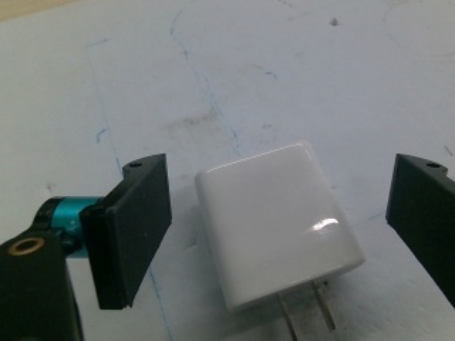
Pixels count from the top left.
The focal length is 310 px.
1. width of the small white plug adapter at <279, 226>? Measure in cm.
4.6 cm.
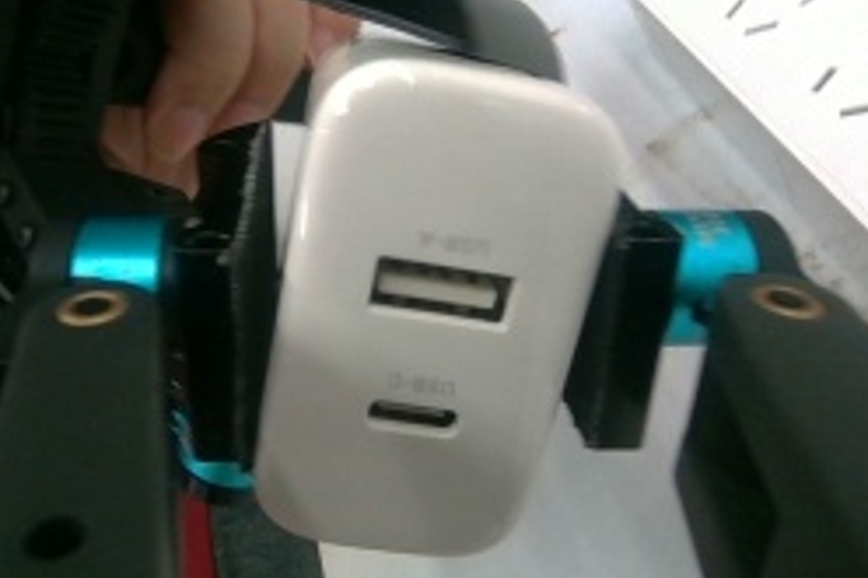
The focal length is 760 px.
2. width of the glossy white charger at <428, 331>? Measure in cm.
3.3 cm.
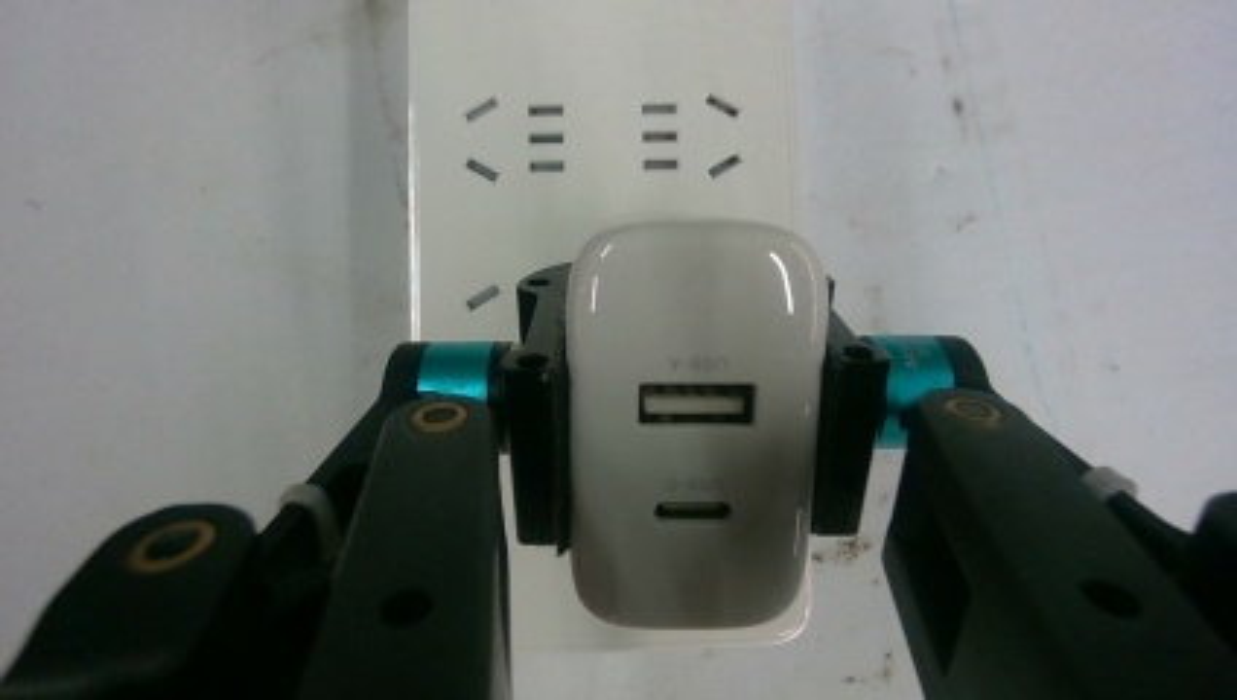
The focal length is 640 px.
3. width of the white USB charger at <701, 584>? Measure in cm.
3.2 cm.
